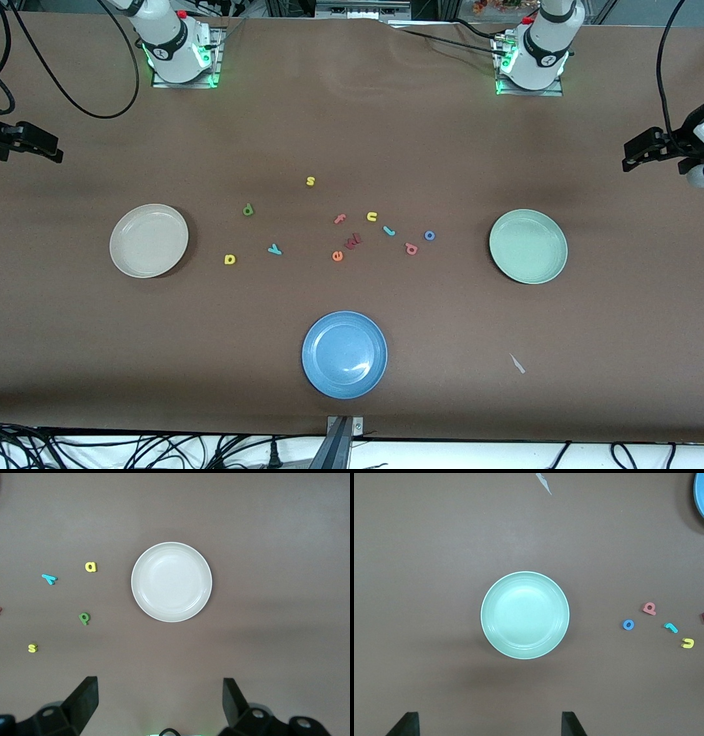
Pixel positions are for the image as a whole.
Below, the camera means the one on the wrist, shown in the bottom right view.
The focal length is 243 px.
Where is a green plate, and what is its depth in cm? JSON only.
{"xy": [524, 615], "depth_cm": 55.9}
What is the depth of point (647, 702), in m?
0.604
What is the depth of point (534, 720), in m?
0.608
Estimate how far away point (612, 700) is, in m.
0.602
